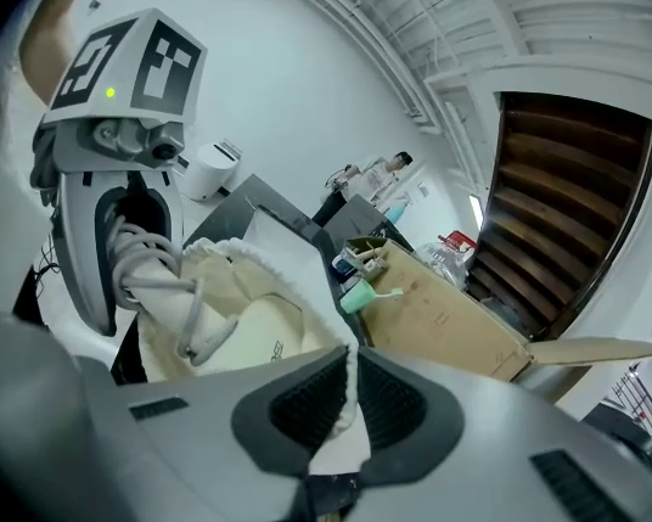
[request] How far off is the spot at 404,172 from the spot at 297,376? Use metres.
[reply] 2.991 m
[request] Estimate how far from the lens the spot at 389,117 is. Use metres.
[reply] 1.965 m
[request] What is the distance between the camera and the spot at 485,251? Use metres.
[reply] 1.739 m
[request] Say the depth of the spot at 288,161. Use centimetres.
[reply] 212.6 cm
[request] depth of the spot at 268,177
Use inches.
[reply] 86.0 in
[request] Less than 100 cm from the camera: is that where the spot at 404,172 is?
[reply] No
